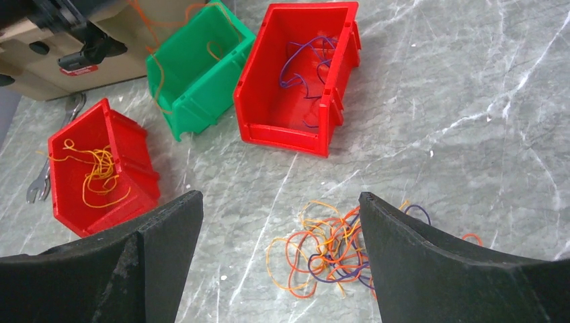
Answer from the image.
What is the distance that the fingertips are from the green bin at 208,94? Answer in a sentence.

The straight-line distance between the gripper tips and the green bin at 208,94 is 28.8 cm.

How far left/right must the TCP travel to sit in line with the small red bin at 296,132? Answer in a sentence.

The lateral move that lines the hand up with the small red bin at 296,132 is 1.2 cm to the right.

if the hand moves 35 cm straight ahead, does it still fall short of the small red bin at 296,132

No.

